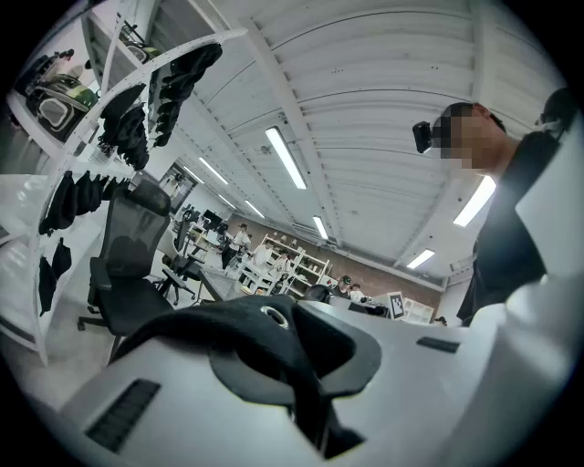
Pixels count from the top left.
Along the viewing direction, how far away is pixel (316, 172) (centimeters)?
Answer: Roughly 231 cm
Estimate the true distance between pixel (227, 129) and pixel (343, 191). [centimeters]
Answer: Roughly 285 cm
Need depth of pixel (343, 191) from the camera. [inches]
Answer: Roughly 104 in
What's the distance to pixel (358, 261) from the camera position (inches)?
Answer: Roughly 171 in
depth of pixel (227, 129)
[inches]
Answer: Roughly 95 in
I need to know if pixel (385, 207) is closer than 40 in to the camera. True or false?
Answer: False
